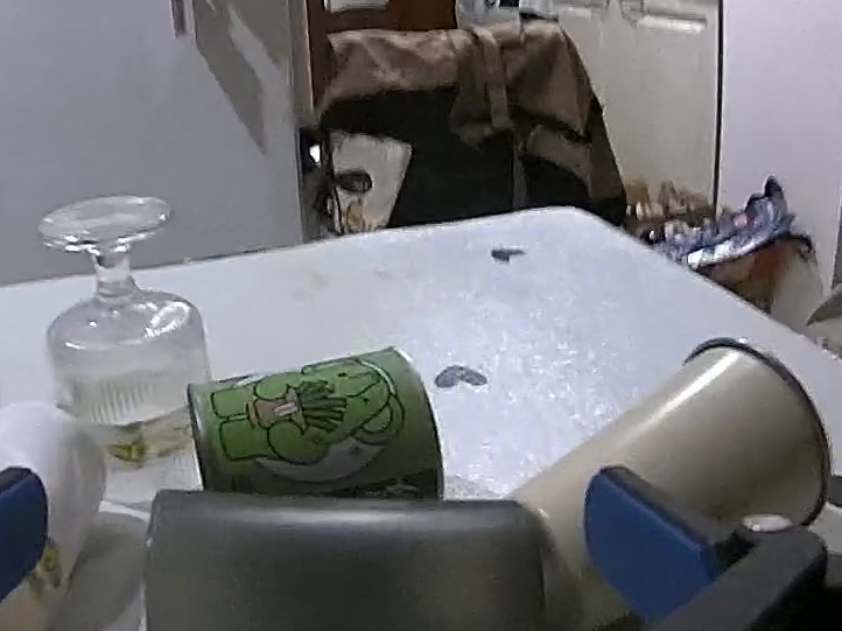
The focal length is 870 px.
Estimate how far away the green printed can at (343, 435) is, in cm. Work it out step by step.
Actual size ≈ 8.2 cm
Edge pixels: (200, 462), (432, 419)
Size in the image = √((432 - 200)² + (462 - 419)²) = 236 px
Depth = focal length · actual size / size in the image = 870 · 8.2 / 236 = 30.2 cm
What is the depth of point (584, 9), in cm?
236.0
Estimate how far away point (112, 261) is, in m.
0.361
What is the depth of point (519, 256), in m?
0.616
